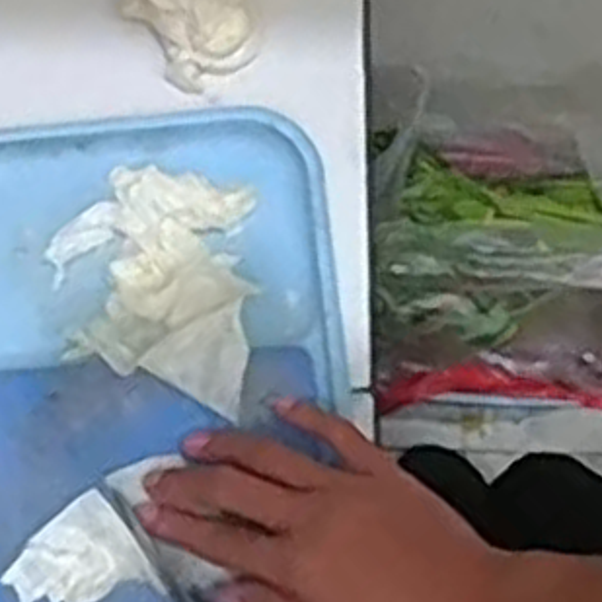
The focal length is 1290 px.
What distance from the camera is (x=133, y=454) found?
2.011 feet

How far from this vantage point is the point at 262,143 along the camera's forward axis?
65.6 cm

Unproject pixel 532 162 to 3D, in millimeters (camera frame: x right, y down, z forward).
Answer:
(203, -122, 1153)

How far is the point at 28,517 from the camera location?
605 millimetres

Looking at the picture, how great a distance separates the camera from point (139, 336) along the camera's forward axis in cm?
62.8

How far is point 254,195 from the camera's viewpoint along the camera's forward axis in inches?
25.67

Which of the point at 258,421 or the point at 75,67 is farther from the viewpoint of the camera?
the point at 75,67

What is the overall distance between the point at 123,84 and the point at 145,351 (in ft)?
0.493

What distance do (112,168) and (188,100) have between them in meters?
0.055

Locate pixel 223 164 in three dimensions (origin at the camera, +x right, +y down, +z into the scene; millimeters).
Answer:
(-40, -70, 657)

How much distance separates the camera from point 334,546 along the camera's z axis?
0.553 metres

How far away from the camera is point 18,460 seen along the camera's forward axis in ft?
2.009

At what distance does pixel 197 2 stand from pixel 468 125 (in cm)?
48.6

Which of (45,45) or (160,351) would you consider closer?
(160,351)

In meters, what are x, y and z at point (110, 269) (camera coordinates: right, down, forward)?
(-0.094, -0.015, 0.633)

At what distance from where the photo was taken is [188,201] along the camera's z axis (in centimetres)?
64.2

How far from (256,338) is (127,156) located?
0.386 ft

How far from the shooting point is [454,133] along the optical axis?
109.2cm

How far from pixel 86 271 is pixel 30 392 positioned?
67 mm

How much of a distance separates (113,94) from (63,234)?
85mm
